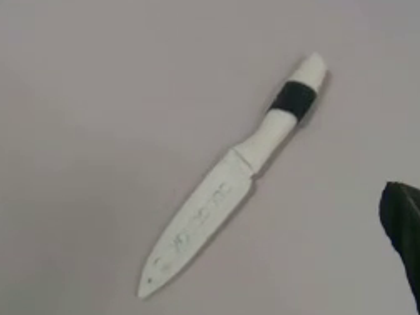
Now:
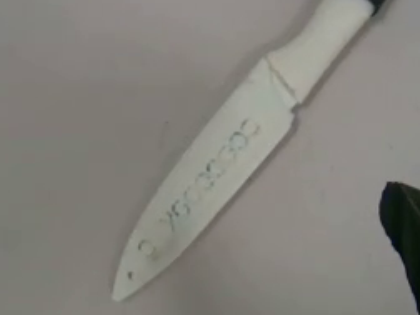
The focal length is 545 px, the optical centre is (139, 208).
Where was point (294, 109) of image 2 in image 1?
[252, 177]
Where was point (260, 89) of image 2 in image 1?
[231, 165]
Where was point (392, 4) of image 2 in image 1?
[310, 118]
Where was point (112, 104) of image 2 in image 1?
[139, 177]
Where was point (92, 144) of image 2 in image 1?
[125, 201]
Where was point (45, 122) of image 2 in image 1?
[96, 189]
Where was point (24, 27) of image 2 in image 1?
[84, 134]
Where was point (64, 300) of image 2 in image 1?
[103, 301]
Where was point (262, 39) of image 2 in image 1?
[232, 139]
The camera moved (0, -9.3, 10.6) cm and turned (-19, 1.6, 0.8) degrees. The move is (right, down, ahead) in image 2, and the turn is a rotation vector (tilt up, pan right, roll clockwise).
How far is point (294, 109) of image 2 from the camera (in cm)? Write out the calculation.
In image 1: (252, 177)
Lens distortion: small
Without the rotation = (252, 177) rotated by (19, -1.6, -0.8) degrees = (243, -16)
Parallax in y = -16 - 109 = -125 px
Pixels from centre = -16 - 208 = -224 px
Depth = (focal length * move down - pixels from centre * move ahead) / parallax = (545 * (-9.3) - (-224) * 10.6) / (-125) = (-5068.5 - (-2374.4)) / (-125) = -2694.1 / (-125) = 21.6 cm
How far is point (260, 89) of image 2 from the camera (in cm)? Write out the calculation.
In image 1: (231, 165)
Lens distortion: small
Without the rotation = (231, 165) rotated by (19, -1.6, -0.8) degrees = (221, -30)
Parallax in y = -30 - 89 = -119 px
Pixels from centre = -30 - 208 = -238 px
Depth = (focal length * move down - pixels from centre * move ahead) / parallax = (545 * (-9.3) - (-238) * 10.6) / (-119) = (-5068.5 - (-2522.8)) / (-119) = -2545.7 / (-119) = 21.4 cm
